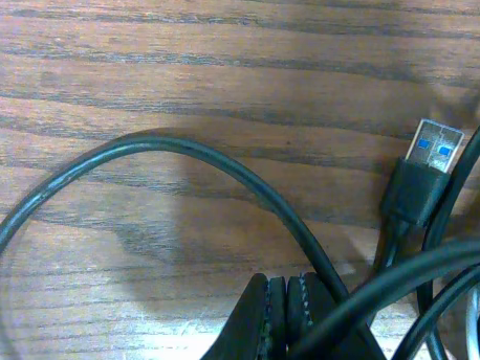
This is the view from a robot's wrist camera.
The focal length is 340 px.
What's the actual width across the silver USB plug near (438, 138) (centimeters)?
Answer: 1.3 cm
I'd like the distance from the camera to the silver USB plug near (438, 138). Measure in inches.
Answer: 4.1 in
